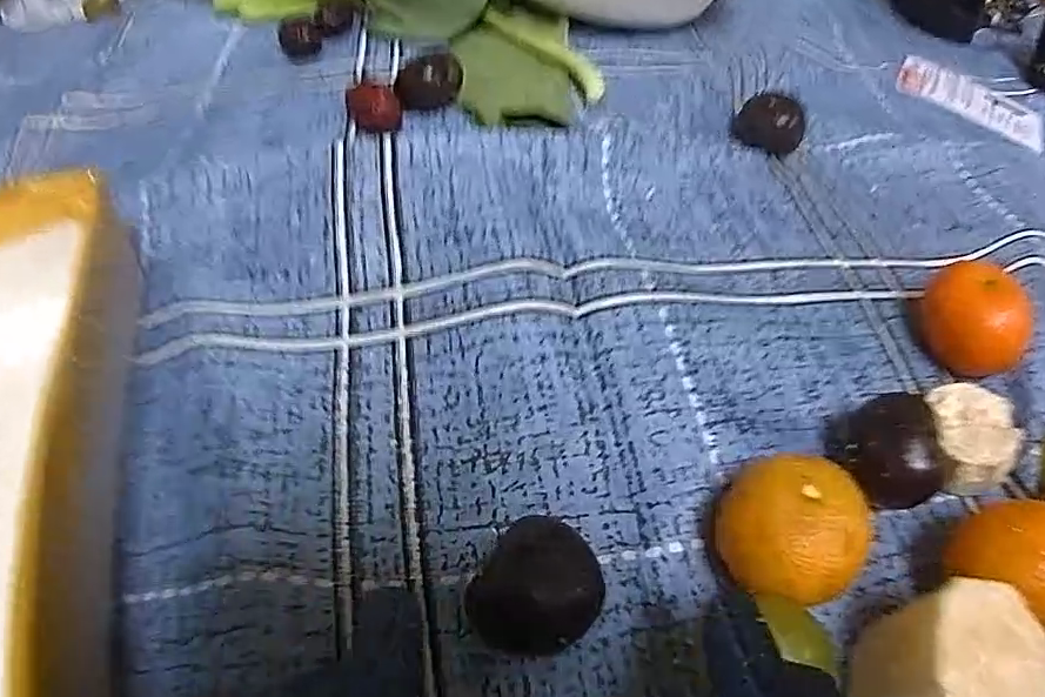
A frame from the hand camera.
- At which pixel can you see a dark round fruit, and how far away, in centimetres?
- (534, 585), 12.9 cm
